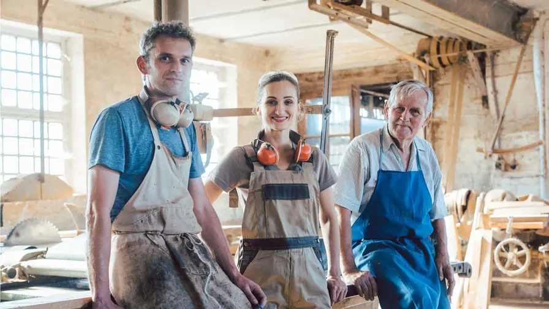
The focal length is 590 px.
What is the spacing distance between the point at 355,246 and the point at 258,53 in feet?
26.2

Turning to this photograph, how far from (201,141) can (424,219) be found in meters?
1.57

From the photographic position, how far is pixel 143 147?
1.96 meters

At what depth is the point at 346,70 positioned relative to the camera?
1046 centimetres

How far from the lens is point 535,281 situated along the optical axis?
7.03 meters

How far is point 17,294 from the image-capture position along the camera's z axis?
344 centimetres

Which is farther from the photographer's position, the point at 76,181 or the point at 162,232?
the point at 76,181

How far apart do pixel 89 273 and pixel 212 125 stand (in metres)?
8.40

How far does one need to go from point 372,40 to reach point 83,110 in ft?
15.3

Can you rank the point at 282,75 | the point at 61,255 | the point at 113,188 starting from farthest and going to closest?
the point at 61,255, the point at 282,75, the point at 113,188

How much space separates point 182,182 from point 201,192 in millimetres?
133

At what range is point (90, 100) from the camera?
7.97 meters

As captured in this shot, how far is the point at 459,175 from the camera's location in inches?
363

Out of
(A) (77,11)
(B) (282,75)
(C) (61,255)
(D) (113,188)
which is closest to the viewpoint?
(D) (113,188)

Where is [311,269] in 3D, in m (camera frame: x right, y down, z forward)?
(0.15, 0.48, 2.46)

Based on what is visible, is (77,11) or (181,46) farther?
(77,11)

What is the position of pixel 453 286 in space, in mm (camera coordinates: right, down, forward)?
(951, 700, 3146)

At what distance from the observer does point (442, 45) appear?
8.80 m

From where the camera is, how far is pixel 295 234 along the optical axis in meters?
2.47

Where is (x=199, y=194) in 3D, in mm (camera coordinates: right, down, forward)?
(-278, 146, 2188)

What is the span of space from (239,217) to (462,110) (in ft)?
13.3

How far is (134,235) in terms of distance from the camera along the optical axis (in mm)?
1896

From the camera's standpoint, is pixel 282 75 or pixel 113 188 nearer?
pixel 113 188
